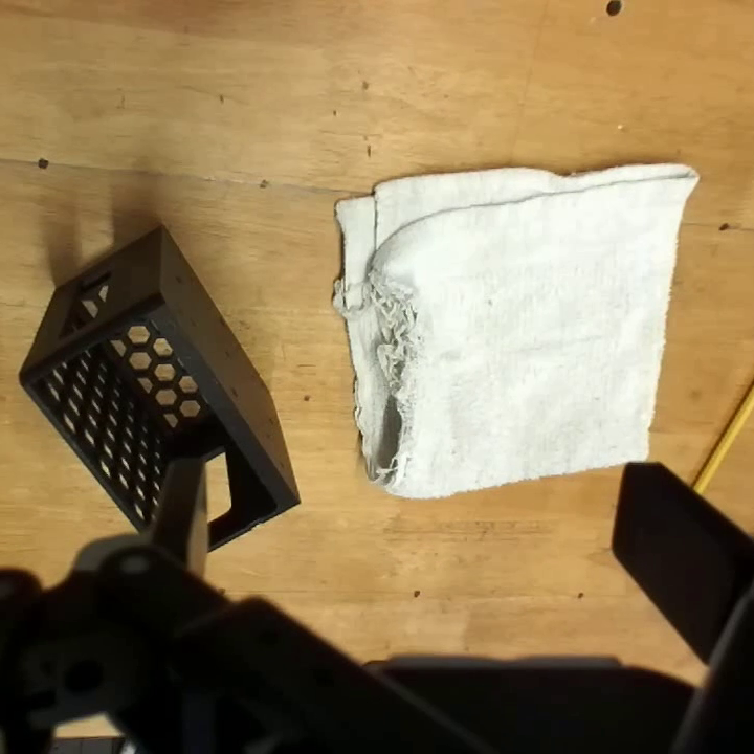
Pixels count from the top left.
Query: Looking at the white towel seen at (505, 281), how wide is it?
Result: Somewhere near 21.6 centimetres.
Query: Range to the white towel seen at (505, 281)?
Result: Somewhere near 49.2 centimetres.
